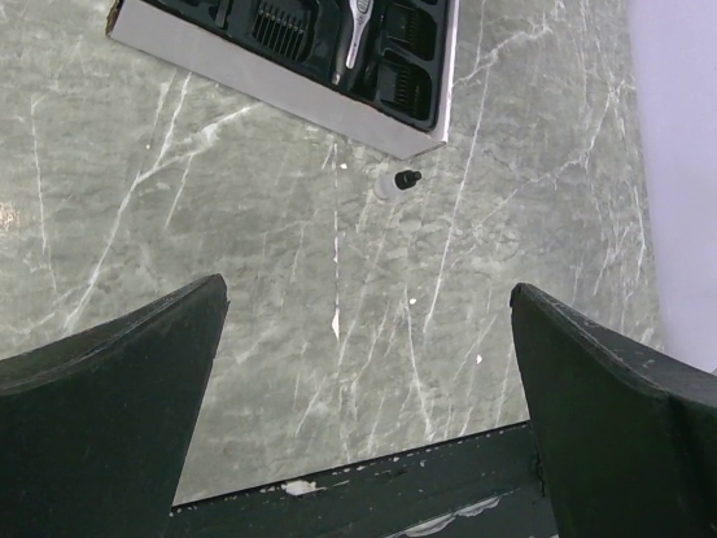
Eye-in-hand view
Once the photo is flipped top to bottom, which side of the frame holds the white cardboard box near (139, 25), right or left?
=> left
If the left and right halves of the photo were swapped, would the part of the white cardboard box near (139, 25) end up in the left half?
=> no
